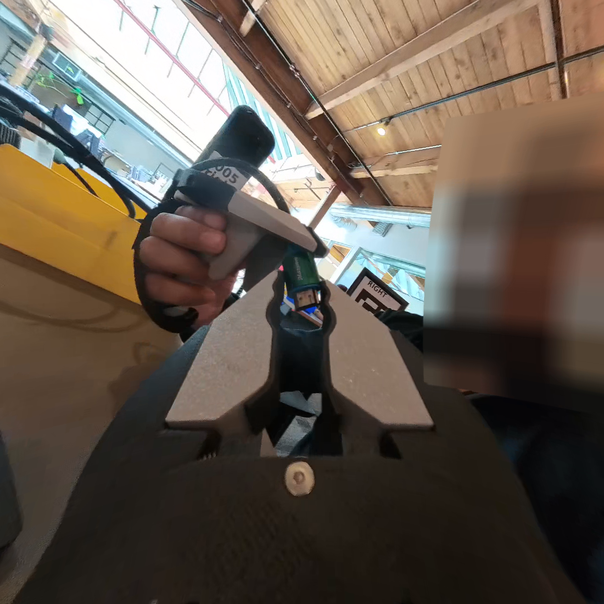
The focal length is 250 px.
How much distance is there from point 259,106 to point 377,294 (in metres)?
5.25

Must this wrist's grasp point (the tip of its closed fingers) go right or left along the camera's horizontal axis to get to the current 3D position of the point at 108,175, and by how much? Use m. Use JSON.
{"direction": "left", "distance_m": 0.182}

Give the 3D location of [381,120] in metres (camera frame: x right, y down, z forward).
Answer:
(1.106, -2.521, 3.529)

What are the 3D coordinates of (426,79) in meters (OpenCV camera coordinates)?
(1.302, -2.334, 2.658)

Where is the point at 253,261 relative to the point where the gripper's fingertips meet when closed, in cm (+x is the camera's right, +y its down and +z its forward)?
(-3.7, -1.7, 4.4)

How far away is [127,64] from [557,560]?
742.4 cm

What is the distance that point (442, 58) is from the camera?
2.40 m

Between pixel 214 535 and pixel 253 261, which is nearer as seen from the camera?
pixel 214 535

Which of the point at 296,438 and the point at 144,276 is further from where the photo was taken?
the point at 296,438

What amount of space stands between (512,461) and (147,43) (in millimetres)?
7192

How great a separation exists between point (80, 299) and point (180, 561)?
33.8cm

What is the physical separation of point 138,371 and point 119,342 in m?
0.05

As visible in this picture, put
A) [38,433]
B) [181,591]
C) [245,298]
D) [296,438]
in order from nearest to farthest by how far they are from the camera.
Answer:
[181,591]
[245,298]
[38,433]
[296,438]

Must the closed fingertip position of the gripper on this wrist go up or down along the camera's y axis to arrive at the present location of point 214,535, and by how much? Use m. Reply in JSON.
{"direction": "down", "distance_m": 0.054}

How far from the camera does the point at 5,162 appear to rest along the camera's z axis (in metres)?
0.26

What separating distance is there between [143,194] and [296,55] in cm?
287.2

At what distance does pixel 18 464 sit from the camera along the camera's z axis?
4.94 inches

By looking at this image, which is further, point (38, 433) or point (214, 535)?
point (38, 433)

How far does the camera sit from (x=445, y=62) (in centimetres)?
240.3

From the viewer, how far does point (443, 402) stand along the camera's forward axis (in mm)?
69

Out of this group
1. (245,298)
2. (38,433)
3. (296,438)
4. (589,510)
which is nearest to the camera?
(245,298)

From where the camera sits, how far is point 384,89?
307.1 cm

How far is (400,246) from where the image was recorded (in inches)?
183.95

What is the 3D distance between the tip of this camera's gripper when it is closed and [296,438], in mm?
585

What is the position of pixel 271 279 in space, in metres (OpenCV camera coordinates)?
(-0.015, -0.011, 0.124)

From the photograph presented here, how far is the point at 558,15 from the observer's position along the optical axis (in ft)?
5.29

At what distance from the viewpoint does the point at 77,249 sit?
0.31 metres
